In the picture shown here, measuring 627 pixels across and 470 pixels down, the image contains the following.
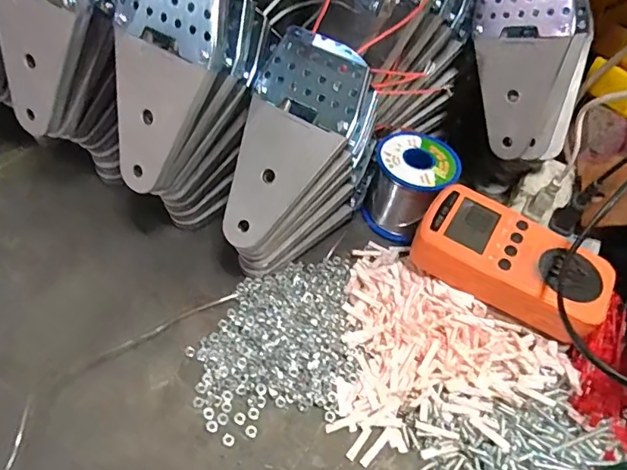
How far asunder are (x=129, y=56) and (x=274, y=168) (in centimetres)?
10.8

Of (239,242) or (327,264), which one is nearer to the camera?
(239,242)

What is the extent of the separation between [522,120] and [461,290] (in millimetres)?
149

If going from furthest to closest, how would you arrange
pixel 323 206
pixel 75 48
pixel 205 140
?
pixel 323 206 → pixel 205 140 → pixel 75 48

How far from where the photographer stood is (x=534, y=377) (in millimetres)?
326

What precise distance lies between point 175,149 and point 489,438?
266 millimetres

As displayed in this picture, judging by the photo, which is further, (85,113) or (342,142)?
(85,113)

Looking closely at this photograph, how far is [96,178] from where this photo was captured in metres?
0.40

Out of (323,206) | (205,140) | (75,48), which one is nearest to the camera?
(75,48)

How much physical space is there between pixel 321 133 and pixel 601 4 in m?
0.35

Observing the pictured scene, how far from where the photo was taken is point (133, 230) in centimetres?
38.0

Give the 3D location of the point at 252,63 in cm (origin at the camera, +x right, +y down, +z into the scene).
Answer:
(-3.9, -11.0, 31.7)

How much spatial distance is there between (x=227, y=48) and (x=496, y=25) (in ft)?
0.68

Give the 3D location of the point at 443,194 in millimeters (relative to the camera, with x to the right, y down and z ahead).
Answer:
(94, -30, 359)

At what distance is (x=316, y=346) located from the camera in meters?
0.33

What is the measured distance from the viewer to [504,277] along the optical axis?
32.0 centimetres

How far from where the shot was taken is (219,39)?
0.889ft

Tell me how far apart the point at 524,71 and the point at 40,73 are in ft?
1.09

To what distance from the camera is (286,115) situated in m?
0.31

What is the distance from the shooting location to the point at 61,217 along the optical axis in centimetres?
36.9

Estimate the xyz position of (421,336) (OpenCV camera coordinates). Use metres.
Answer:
(0.072, 0.069, 0.331)

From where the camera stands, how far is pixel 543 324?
31.8 centimetres

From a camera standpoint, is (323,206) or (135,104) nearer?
(135,104)
